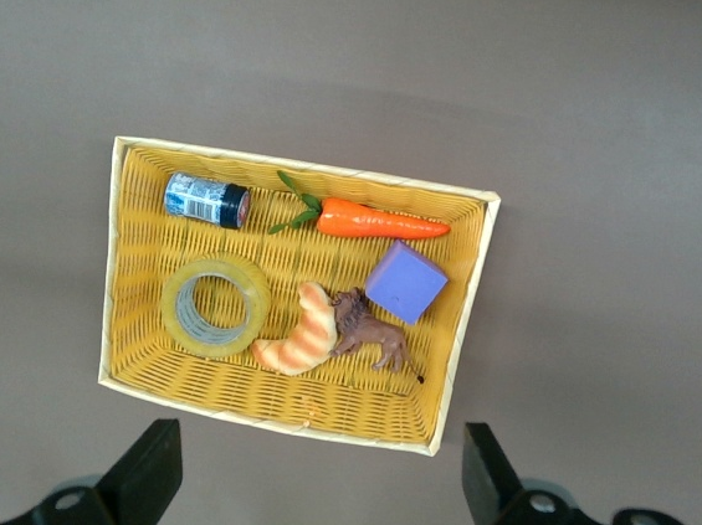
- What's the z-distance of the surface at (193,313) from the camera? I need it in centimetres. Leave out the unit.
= 56.3
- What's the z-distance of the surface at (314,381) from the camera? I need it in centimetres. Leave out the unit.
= 58.1
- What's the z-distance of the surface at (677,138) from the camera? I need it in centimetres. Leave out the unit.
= 50.7
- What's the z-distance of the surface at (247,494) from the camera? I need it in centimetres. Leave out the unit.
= 62.1
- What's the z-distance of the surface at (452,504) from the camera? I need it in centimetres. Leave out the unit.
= 60.5
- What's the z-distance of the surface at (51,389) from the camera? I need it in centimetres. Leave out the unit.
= 61.1
